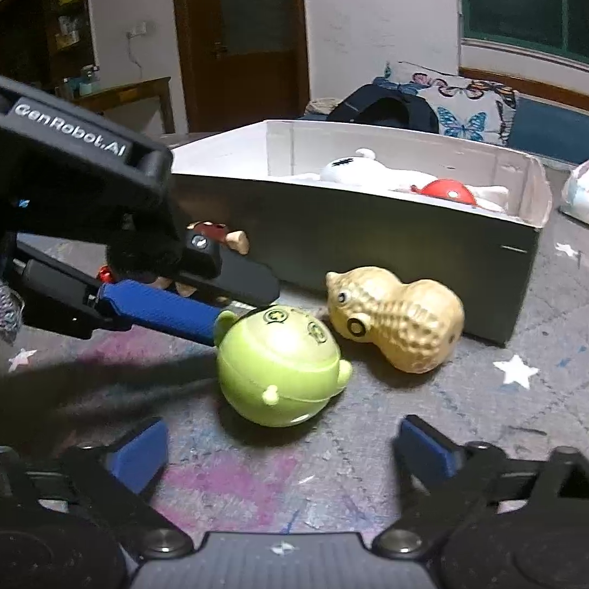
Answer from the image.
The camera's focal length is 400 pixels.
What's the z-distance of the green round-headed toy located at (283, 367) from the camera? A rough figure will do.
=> It's roughly 0.14 m from the lens.
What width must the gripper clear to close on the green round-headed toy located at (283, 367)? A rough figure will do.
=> I'd say 0.05 m.
